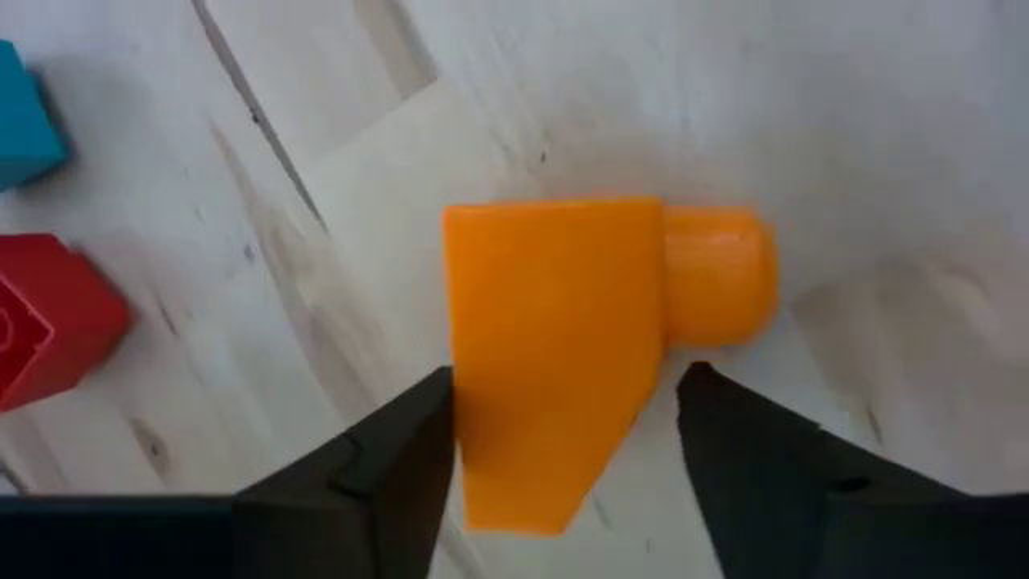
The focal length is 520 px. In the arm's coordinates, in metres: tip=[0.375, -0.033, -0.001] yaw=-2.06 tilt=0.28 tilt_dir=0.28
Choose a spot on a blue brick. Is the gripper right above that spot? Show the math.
Blue brick: pixel (34, 151)
Where the gripper would land: (567, 385)
Offset right in the image ≈ -0.132 m
Offset up in the image ≈ 0.052 m
Image right, in the arm's axes = (cos(yaw), sin(yaw)) = (cos(-2.06), sin(-2.06)) = (-0.470, -0.883)
Image up, in the arm's axes = (-sin(yaw), cos(yaw)) = (0.883, -0.470)
Move = offset right × image right + offset up × image up = -0.132 × (-0.470, -0.883) + 0.052 × (0.883, -0.470) = (0.108, 0.092) m
Goal = tip + move = (0.375, -0.033) + (0.108, 0.092) = (0.483, 0.059) m
Distance to move = √(0.108² + 0.092²) = 0.142 m
Lined up (within 0.02 m)? 0.142 ≥ 0.02, so no
